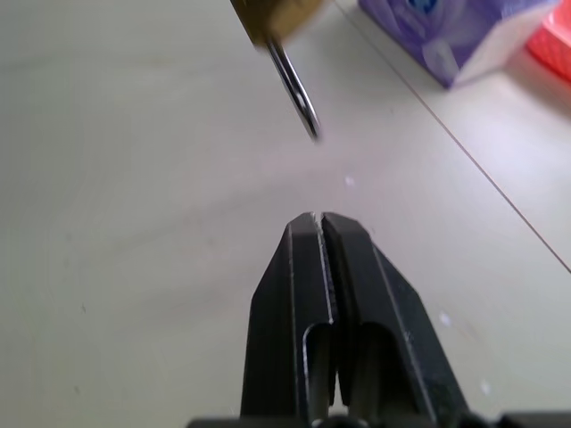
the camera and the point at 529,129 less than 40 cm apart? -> Yes.
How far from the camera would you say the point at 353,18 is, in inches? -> 12.9 in.
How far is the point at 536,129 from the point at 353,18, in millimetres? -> 188 mm.
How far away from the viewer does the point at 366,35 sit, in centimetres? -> 31.9 cm.
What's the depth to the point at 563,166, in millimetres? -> 275 mm.
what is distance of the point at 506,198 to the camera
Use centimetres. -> 24.9 cm.
